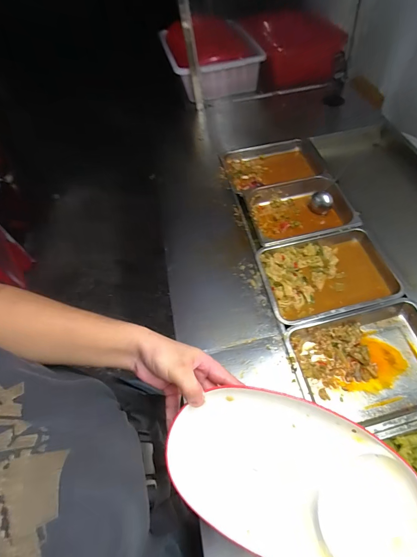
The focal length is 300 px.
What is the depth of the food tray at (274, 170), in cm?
111.3
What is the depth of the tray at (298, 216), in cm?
98.7
